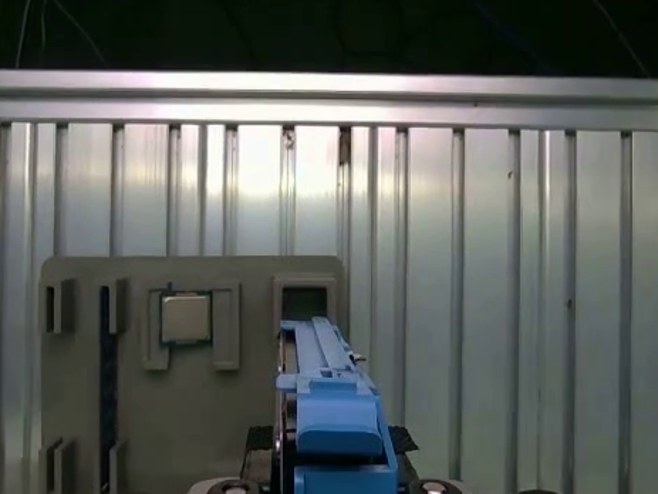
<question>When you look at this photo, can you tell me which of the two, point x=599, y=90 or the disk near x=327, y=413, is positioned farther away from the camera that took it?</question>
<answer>point x=599, y=90</answer>
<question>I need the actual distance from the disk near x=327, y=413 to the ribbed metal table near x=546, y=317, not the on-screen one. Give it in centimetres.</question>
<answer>33 centimetres</answer>
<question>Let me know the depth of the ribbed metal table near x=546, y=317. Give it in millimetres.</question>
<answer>412 millimetres</answer>
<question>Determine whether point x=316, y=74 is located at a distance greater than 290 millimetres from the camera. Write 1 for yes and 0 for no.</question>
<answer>1</answer>
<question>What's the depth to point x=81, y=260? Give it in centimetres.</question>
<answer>38 centimetres</answer>
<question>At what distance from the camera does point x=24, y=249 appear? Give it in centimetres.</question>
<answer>38 centimetres</answer>
